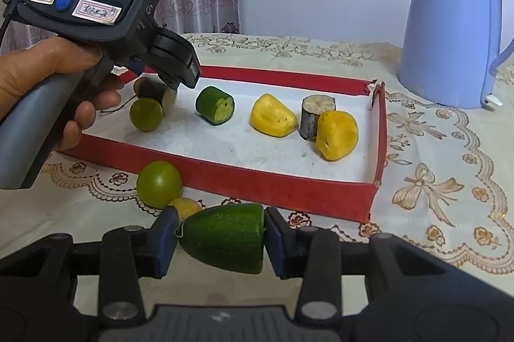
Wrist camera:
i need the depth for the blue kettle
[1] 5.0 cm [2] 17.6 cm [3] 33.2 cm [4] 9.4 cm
[3] 33.2 cm
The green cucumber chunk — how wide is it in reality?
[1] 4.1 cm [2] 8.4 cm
[1] 4.1 cm
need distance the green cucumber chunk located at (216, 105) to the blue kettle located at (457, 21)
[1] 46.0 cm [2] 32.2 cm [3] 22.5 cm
[2] 32.2 cm
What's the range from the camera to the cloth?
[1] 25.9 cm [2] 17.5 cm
[1] 25.9 cm
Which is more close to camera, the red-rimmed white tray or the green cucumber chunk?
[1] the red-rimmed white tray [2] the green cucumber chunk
[1] the red-rimmed white tray
